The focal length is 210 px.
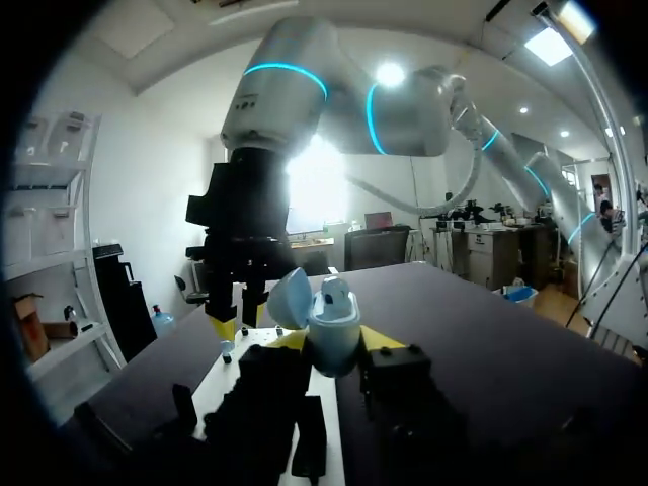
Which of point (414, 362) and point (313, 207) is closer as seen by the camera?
point (414, 362)

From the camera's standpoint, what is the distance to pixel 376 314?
1.183 ft

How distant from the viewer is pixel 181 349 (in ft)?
0.841

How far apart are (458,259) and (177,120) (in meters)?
3.564

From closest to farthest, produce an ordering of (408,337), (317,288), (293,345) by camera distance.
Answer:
(293,345) < (408,337) < (317,288)

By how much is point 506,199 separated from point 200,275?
3.932 m

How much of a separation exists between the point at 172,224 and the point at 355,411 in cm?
248.5

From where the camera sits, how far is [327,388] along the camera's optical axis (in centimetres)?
18.1

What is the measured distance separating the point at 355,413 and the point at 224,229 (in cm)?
20.3

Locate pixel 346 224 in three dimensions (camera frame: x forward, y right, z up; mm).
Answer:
(2644, 167, 294)

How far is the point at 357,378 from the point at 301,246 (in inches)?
75.47

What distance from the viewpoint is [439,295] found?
39.2 centimetres

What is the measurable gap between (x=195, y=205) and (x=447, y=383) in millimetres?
310

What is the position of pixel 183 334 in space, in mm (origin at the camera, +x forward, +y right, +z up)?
(309, -286, -166)

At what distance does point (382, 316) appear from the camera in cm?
34.9

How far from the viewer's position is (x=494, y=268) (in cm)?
131.9

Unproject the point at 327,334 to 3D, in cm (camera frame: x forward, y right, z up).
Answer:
(8.9, -0.3, -3.8)

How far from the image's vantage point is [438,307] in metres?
0.341

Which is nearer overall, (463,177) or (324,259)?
(324,259)

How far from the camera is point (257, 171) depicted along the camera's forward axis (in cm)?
17.1

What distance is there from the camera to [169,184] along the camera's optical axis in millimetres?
1772

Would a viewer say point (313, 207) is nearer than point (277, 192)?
No

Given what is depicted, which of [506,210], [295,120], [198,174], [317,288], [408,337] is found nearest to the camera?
[295,120]
